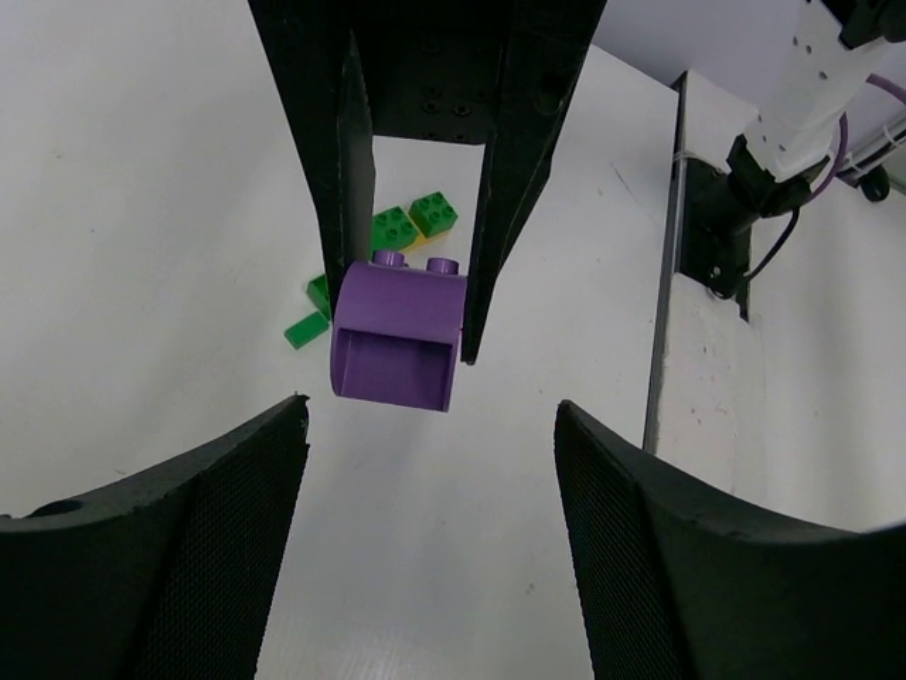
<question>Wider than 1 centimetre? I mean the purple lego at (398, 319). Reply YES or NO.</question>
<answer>YES</answer>
